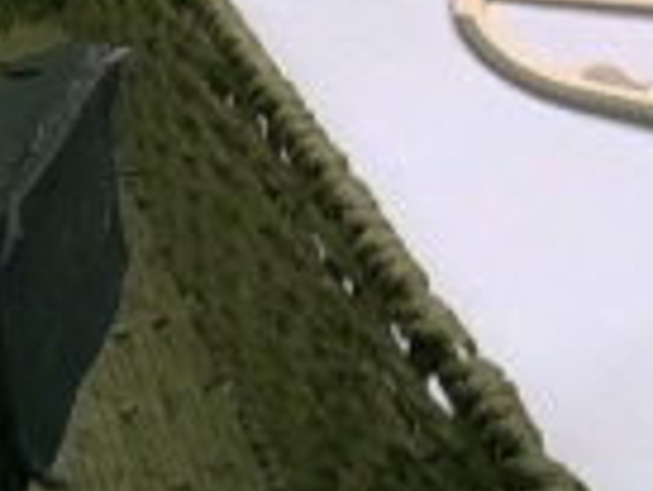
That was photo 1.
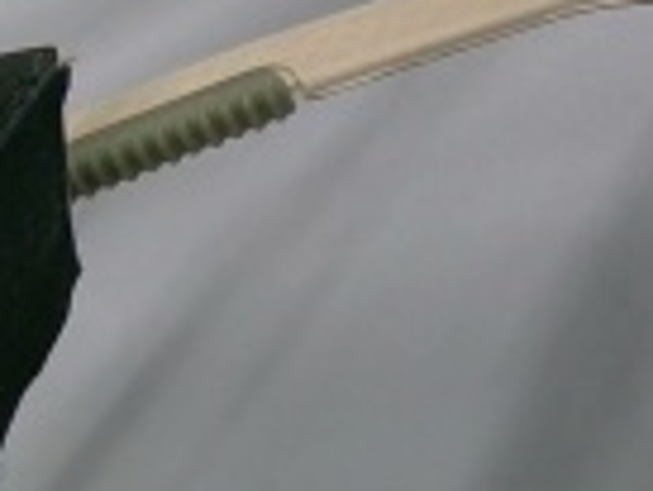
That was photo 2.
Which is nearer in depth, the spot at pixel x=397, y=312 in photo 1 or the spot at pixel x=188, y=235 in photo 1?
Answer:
The spot at pixel x=397, y=312 in photo 1 sits closer.
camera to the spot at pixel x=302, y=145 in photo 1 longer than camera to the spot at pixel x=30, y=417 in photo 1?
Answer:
yes
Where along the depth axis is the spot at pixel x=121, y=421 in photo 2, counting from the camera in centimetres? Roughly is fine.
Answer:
Somewhere near 16 cm.
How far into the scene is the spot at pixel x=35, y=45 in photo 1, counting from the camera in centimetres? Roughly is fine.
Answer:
Roughly 37 cm.
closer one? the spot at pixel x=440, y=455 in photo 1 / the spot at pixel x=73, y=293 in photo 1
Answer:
Closer: the spot at pixel x=73, y=293 in photo 1
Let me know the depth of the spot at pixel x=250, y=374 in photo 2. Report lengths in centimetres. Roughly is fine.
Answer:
16 cm, roughly.
